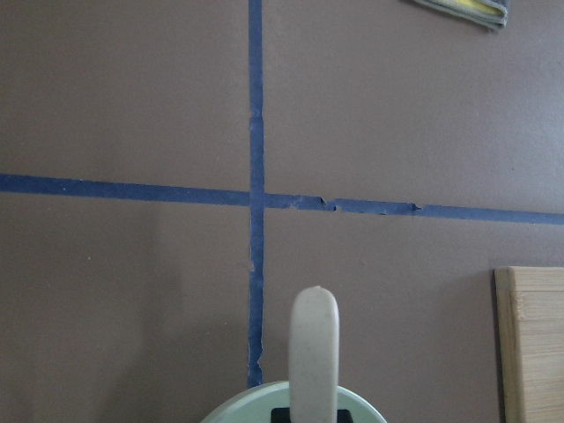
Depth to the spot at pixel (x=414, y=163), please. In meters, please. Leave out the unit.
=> 0.324
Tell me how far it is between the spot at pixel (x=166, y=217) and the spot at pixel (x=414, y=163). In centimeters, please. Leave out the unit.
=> 19.4
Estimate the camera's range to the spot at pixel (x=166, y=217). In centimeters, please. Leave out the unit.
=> 25.0
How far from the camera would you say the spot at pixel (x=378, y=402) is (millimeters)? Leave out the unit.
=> 281
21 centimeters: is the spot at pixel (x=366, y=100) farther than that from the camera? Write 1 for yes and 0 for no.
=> 1
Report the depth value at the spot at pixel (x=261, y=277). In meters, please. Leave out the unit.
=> 0.265
